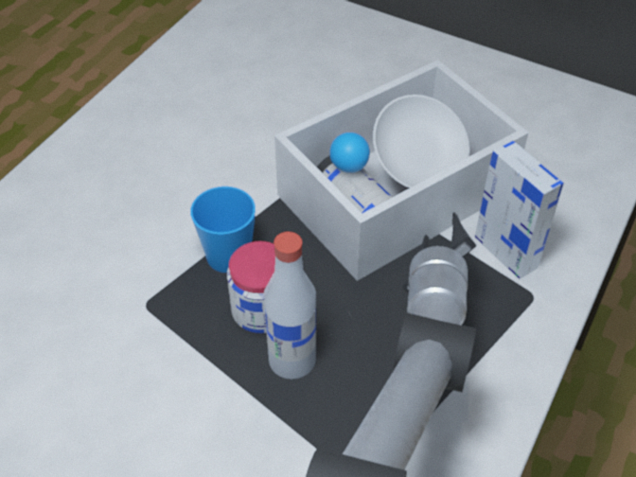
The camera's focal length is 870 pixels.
Who's farther from the camera here, the bowl seen at x=418, y=138 or the bottle seen at x=291, y=311?
Options: the bottle | the bowl
Answer: the bowl
How far is the surface at x=241, y=318 away from the bottle seen at x=291, y=311? (Unit: feet)
Answer: 0.5 feet
Give me the range from the camera to the surface at x=365, y=203.
Options: 3.9 feet | 7.2 feet | 1.2 feet | 2.2 feet
Answer: 3.9 feet
I need to know: is the jar seen at x=251, y=284 over 3 feet from the camera?
Options: Yes | No
Answer: Yes
how far away is the cup seen at x=222, y=218 from the camera in this shot
Options: 1.5 feet | 1.0 feet | 2.5 feet | 4.0 feet
Answer: 4.0 feet
